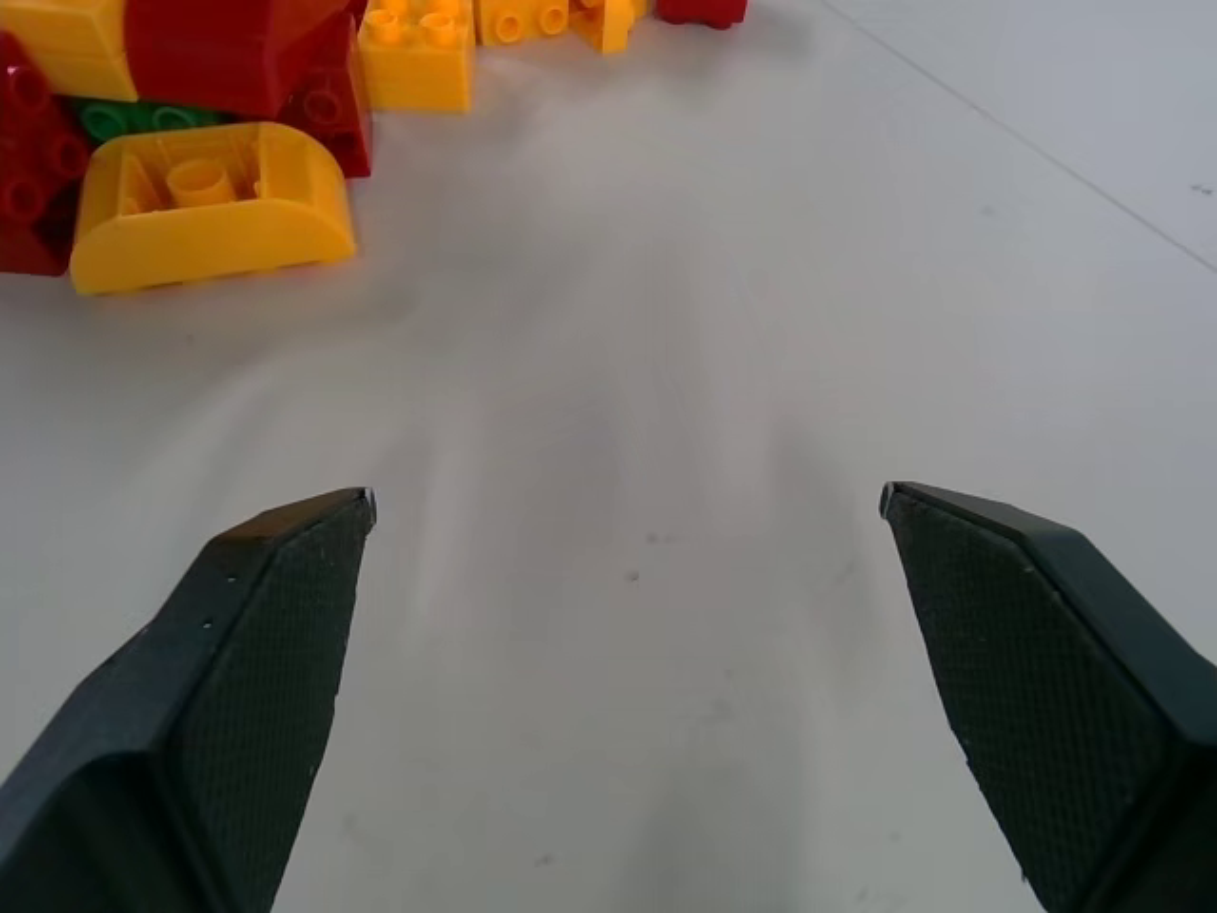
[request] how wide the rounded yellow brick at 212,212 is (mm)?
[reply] approximately 31 mm
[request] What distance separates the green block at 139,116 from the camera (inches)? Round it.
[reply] approximately 6 in
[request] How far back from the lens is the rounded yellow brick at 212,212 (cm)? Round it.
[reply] approximately 15 cm
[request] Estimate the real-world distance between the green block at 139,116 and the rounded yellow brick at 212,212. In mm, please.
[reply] approximately 31 mm
